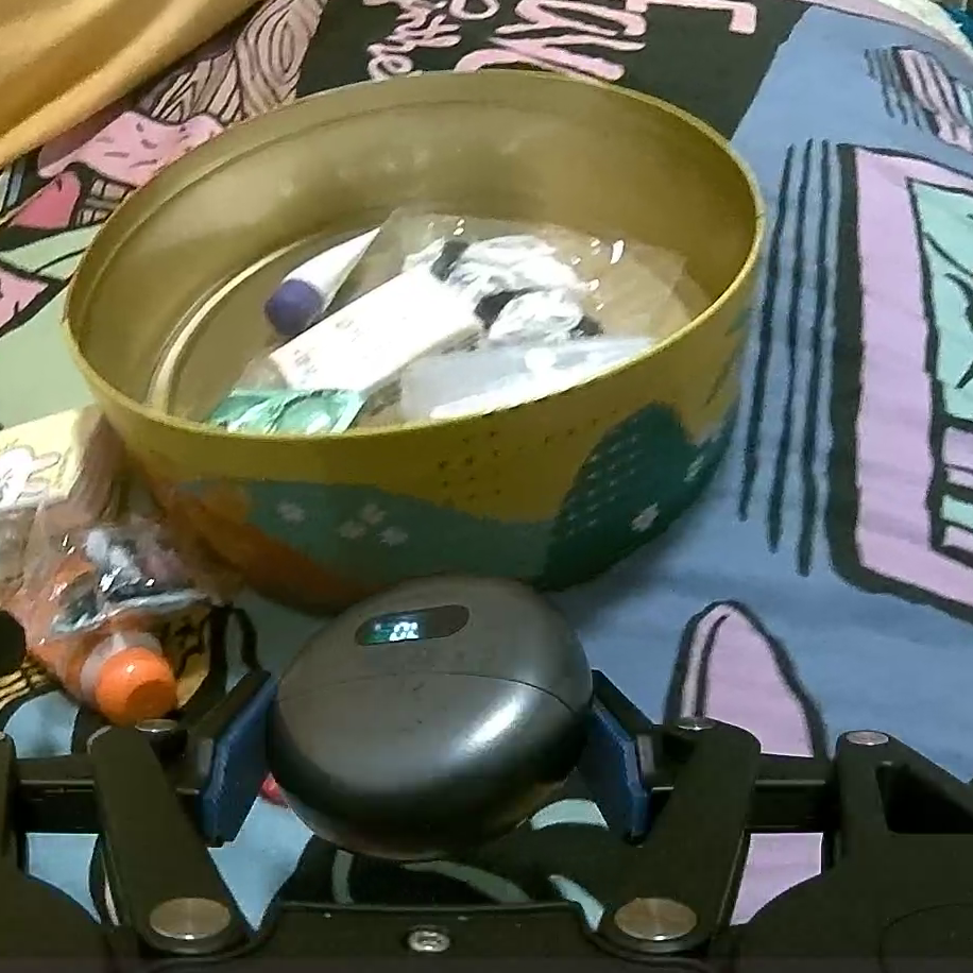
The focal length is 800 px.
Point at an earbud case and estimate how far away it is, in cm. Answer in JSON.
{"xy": [433, 732], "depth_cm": 10.9}
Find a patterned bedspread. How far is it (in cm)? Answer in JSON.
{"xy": [962, 424], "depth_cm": 27.9}
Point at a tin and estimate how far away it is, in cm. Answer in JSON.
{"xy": [433, 509], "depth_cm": 22.4}
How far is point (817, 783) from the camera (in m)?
0.086
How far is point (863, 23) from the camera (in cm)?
58.2
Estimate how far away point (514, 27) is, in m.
0.601
